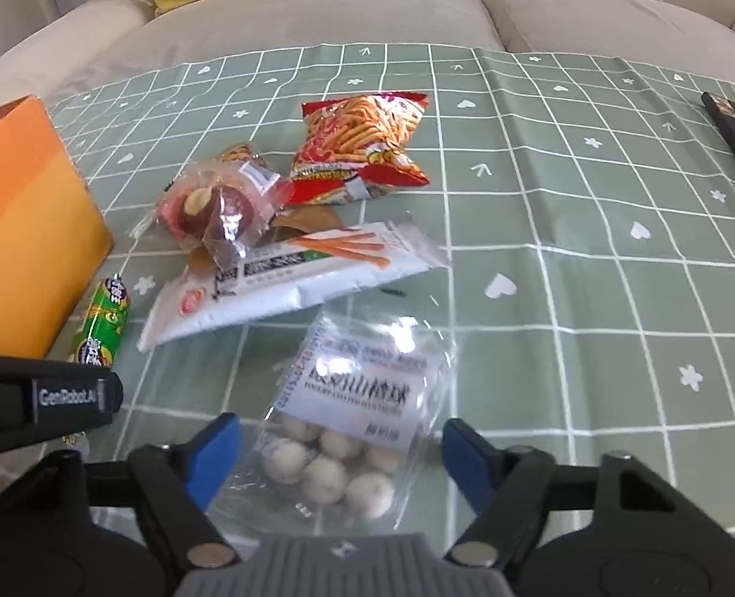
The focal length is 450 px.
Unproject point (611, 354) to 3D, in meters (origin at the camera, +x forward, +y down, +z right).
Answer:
(0.181, 0.024, 0.111)

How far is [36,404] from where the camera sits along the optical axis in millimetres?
100

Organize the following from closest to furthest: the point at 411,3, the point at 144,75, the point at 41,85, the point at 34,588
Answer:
the point at 34,588
the point at 144,75
the point at 411,3
the point at 41,85

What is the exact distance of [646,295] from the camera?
0.201 meters

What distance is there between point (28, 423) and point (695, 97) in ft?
1.936

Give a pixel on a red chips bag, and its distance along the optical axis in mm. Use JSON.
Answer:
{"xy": [356, 142], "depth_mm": 230}

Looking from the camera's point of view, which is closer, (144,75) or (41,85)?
(144,75)

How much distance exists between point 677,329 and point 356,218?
0.184 meters

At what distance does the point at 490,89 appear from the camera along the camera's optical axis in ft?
1.158

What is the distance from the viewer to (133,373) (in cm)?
19.5

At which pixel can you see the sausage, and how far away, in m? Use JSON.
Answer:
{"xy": [102, 329], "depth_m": 0.191}

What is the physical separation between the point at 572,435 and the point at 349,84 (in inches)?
13.51

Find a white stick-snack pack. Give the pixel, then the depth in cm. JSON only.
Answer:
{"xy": [290, 275], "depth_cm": 18.9}

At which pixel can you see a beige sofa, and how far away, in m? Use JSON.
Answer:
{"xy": [351, 5], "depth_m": 0.536}

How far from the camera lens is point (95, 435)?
0.174 meters

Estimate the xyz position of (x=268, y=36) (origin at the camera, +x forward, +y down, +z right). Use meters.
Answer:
(0.489, -0.333, -0.120)

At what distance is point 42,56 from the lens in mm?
604

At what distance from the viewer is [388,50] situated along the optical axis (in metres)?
0.439

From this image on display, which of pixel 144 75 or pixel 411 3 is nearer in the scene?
pixel 144 75

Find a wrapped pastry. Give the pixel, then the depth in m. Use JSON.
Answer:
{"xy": [218, 209], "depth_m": 0.196}

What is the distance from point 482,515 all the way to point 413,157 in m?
0.256

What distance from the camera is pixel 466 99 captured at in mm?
342
